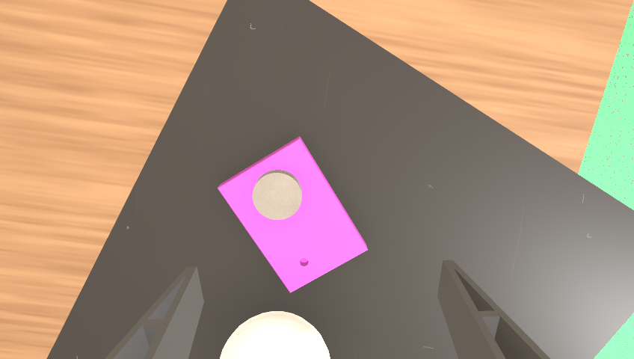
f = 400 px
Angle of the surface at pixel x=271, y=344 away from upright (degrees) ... 27
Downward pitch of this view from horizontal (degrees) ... 75
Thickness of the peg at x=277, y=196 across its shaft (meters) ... 0.028
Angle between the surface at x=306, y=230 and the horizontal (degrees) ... 0
